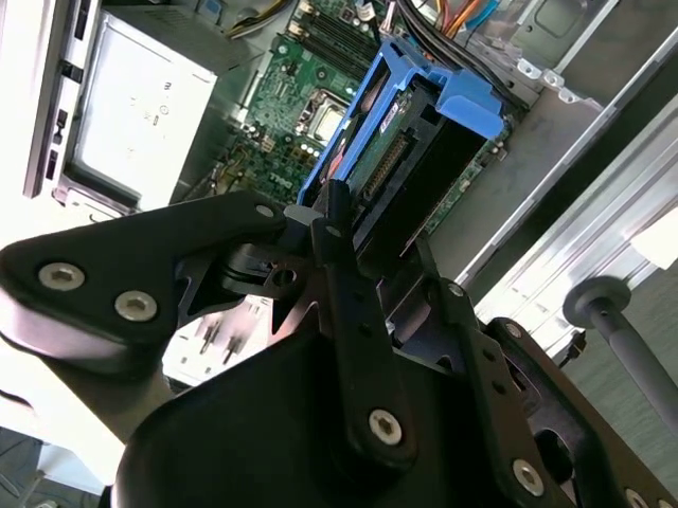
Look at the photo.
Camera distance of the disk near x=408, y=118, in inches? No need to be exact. 5 in.
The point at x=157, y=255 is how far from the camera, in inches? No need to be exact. 3 in.
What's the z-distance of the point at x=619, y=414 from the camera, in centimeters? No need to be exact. 186 cm.
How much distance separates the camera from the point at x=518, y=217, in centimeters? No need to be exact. 31 cm.
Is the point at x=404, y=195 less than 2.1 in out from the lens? Nope.
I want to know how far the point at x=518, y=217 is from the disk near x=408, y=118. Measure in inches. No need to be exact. 9 in.
